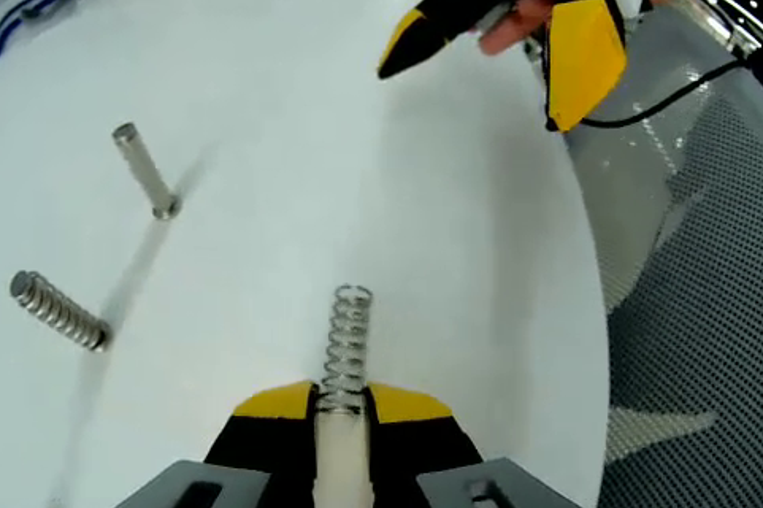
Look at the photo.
Prompt: If someone at the camera is told to take the leftmost of the two, which do they pick, the metal pin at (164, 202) or the spring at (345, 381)?
Response: the metal pin

Prompt: Suppose a haze effect is added that grows stronger toward the top of the picture; which of the metal pin or the spring looks hazier?
Response: the metal pin

Prompt: If motion from the metal pin's position to the spring's position continued one more equal step, would it end up to the right or left of the spring?
Response: right

Prompt: Trimming the image from the top edge downward, which of the metal pin or the spring stays visible longer?
Response: the spring

